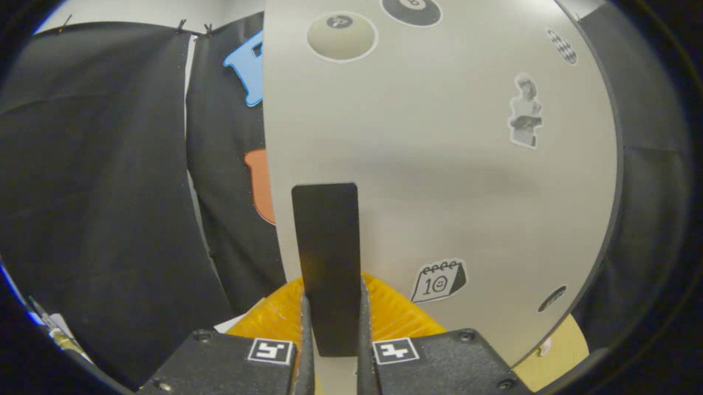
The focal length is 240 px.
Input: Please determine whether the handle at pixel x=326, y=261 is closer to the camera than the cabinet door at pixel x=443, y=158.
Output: Yes.
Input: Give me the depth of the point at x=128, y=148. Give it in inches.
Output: 21.8 in.
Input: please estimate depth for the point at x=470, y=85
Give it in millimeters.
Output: 147 mm.
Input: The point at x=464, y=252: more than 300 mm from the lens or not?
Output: No.
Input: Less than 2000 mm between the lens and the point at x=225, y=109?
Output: Yes.
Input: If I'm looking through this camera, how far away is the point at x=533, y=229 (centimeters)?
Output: 17.0 cm.
